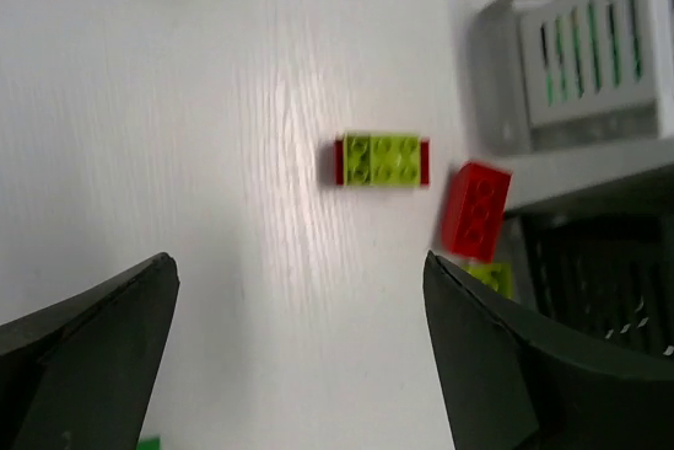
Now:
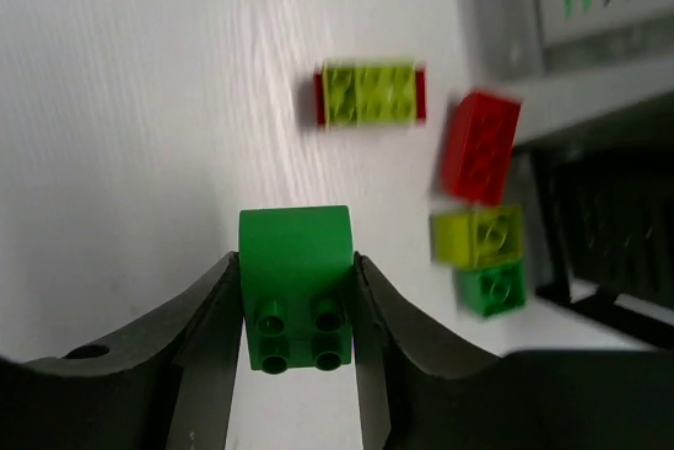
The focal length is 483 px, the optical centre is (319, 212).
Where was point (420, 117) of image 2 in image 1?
[424, 182]
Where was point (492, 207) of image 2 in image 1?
[485, 264]
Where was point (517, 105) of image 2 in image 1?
[508, 175]
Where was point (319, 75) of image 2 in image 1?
[340, 141]
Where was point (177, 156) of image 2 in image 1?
[213, 203]
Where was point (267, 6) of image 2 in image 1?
[298, 83]
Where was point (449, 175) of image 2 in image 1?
[448, 233]
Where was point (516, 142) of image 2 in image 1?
[507, 207]
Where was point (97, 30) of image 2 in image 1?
[157, 95]
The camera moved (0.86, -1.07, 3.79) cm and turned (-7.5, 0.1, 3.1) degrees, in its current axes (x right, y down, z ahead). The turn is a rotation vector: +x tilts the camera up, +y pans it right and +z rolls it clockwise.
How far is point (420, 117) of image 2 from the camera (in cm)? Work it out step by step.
Same point in image 1: (424, 182)
Lens distortion: small
With the camera's turn undone = (424, 182) rotated by (7.5, -0.1, -3.1) degrees = (421, 112)
Disparity in y = 112 − 117 = -5 px, too small to triangulate
Depth ≈ 26.7 cm
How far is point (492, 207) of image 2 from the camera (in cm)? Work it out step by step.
Same point in image 1: (485, 264)
Lens distortion: small
With the camera's turn undone = (485, 264) rotated by (7.5, -0.1, -3.1) degrees = (484, 192)
Disparity in y = 192 − 207 = -15 px
Pixels from centre = 192 − 212 = -20 px
Depth = (focal length × move down − pixels from centre × move ahead) ÷ disparity = (483 × (-1.07) − (-20) × 3.79) ÷ (-15) = (-516.81 − (-75.8)) ÷ (-15) = -441.01 ÷ (-15) = 29.4 cm
